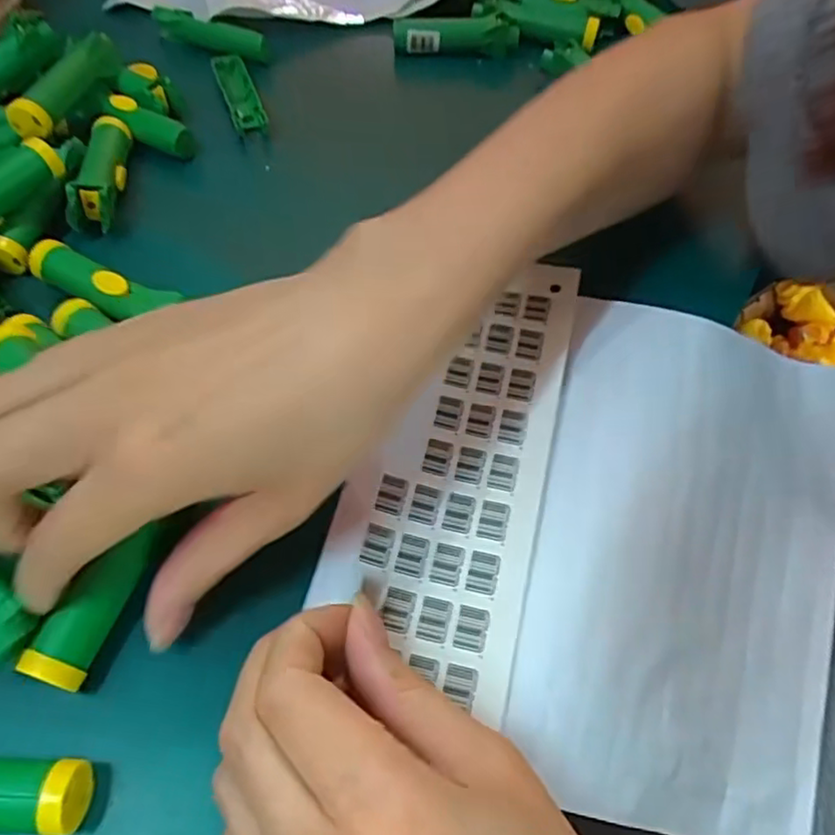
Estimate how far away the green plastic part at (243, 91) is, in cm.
38.9
